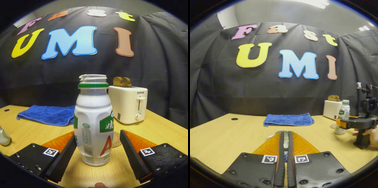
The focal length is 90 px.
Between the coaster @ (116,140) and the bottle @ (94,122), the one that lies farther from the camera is the coaster.
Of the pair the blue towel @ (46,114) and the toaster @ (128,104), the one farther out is the blue towel.
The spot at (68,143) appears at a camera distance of 9.5 cm.
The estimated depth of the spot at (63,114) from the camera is 35.5 cm.
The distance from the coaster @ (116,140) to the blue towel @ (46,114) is 32.1 cm.
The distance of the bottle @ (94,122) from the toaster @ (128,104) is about 23.1 cm.
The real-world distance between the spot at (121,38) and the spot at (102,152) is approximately 67.1 cm.
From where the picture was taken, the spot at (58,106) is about 49.2 cm away.
